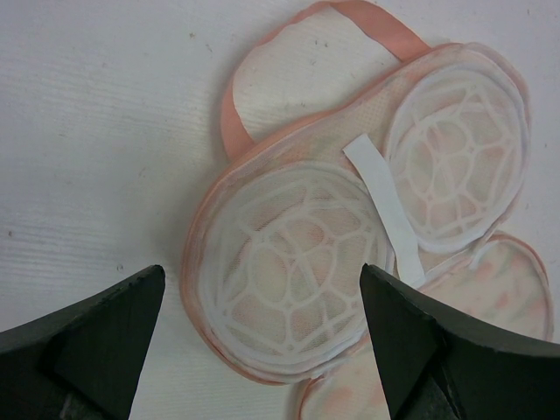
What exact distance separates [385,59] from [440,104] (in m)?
0.06

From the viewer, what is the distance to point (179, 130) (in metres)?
0.22

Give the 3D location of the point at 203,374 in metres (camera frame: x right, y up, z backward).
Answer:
(-0.060, -0.117, -0.246)

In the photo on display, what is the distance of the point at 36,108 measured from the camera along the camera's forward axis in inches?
7.45

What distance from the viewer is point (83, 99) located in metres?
0.20

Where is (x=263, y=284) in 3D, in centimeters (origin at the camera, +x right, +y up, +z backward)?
(-1.6, -5.3, -25.2)

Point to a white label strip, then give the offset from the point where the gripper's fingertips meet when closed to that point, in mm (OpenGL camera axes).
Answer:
[385,210], offset (84, 26, -110)

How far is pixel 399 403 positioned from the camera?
4.09 inches

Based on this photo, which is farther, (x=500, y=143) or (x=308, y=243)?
(x=500, y=143)

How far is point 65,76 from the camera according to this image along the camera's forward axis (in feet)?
0.63

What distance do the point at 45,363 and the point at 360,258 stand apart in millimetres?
237

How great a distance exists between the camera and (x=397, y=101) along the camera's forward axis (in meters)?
0.26

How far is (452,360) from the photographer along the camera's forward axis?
0.240 feet

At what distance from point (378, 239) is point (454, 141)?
0.11 m

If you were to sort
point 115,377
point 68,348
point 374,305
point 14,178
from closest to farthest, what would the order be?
point 68,348
point 115,377
point 374,305
point 14,178

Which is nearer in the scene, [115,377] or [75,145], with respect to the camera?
[115,377]

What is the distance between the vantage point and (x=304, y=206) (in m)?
0.25

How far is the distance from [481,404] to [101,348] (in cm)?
9.3
